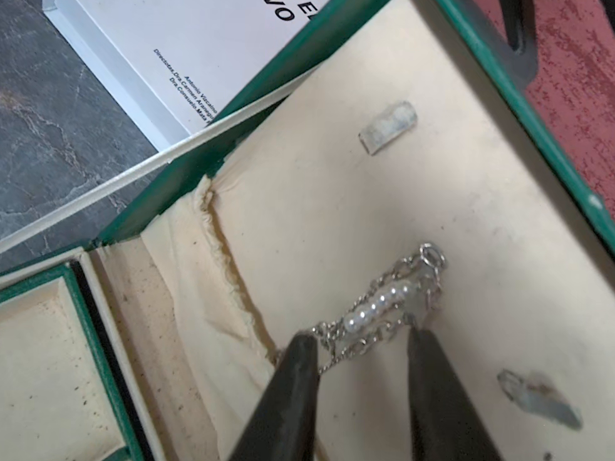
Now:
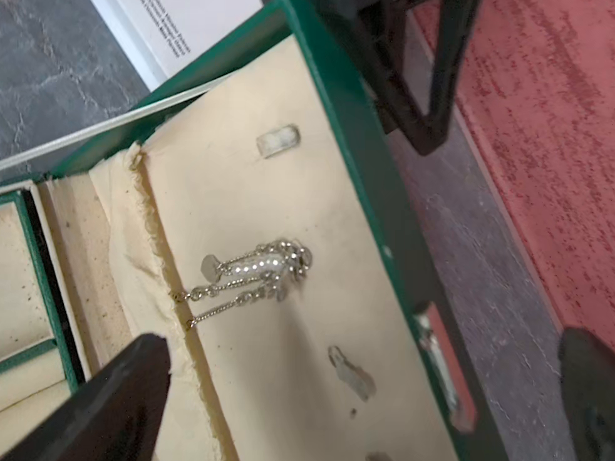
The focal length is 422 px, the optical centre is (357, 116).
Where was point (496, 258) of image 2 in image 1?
hidden
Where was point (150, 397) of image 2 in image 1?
on the gripper
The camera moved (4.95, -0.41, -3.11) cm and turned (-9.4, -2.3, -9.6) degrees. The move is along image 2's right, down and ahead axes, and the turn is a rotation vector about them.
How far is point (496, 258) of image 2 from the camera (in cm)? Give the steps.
Same point in image 1: hidden, so can't triangulate
Depth ≈ 45.5 cm
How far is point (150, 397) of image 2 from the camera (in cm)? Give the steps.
Same point in image 1: it moves with the camera, so can't triangulate
Depth ≈ 8.9 cm
